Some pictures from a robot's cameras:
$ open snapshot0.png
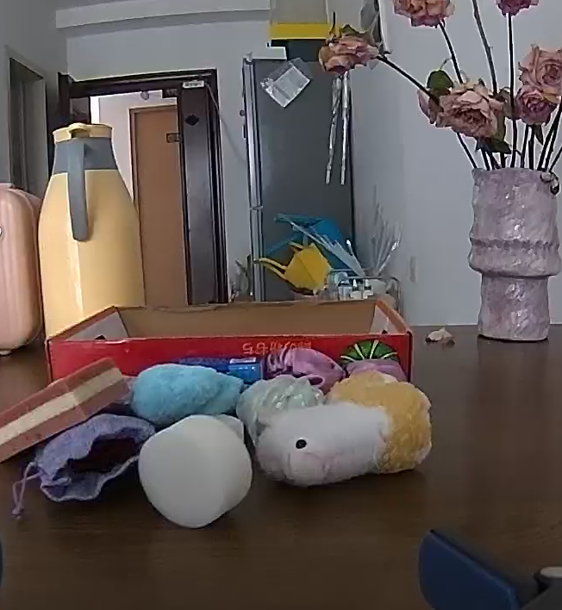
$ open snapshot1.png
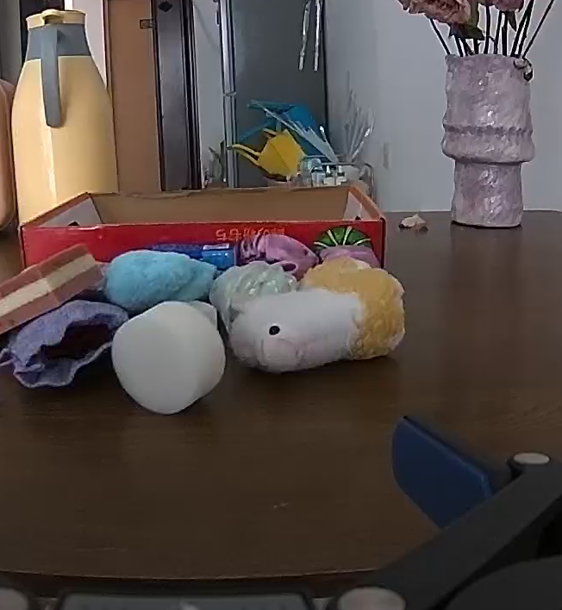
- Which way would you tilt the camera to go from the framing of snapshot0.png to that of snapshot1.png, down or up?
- down
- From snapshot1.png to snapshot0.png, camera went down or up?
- up
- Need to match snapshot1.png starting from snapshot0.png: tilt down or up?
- down
